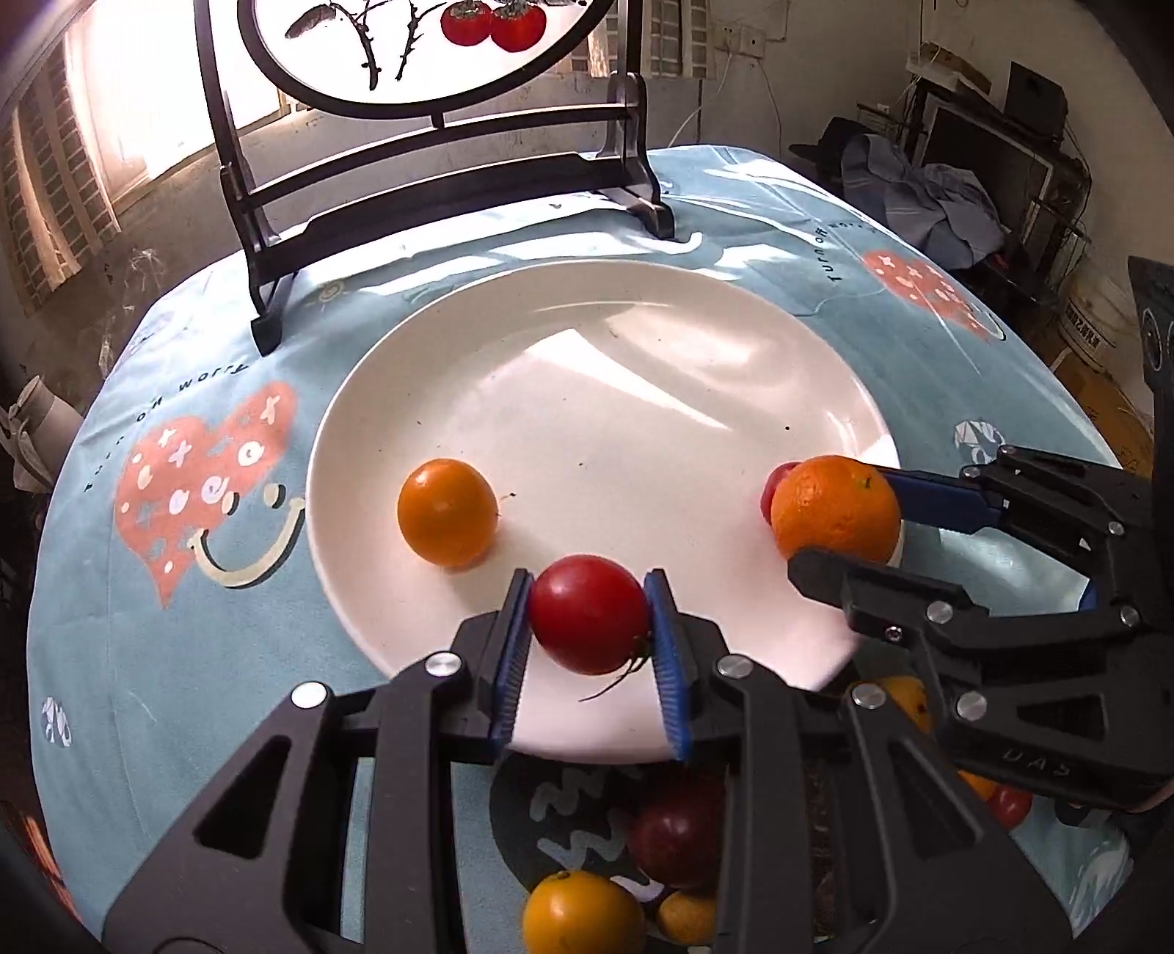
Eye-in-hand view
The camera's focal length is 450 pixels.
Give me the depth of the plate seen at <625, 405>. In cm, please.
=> Maybe 22.1 cm.
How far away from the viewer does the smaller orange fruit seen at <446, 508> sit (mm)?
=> The camera is 149 mm from the smaller orange fruit seen at <446, 508>.
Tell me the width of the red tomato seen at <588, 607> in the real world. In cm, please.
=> I'd estimate 2.8 cm.
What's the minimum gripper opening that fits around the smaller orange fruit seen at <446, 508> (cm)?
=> Around 3.6 cm across.
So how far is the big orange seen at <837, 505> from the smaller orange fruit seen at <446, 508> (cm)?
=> Roughly 12.5 cm in a straight line.
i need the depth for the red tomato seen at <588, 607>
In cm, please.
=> Depth: 10.1 cm.
